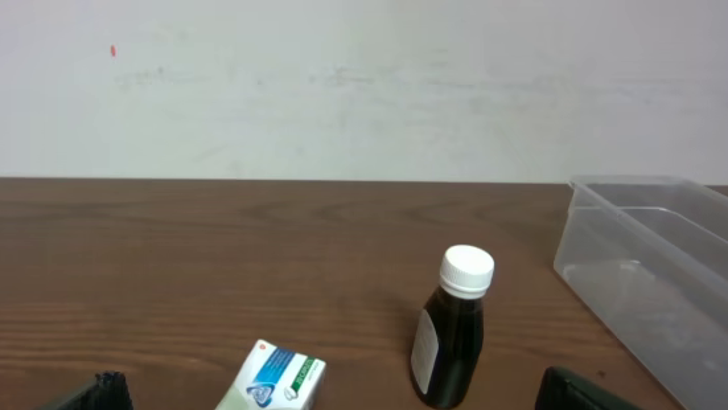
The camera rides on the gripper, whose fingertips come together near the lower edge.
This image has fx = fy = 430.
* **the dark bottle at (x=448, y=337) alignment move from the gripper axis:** 8 centimetres to the right and 10 centimetres down.
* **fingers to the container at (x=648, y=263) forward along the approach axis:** 21 centimetres.
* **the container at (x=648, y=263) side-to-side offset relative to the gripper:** 25 centimetres to the right.
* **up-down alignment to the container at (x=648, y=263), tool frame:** 9 centimetres down.
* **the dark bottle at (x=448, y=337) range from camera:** 27 centimetres.
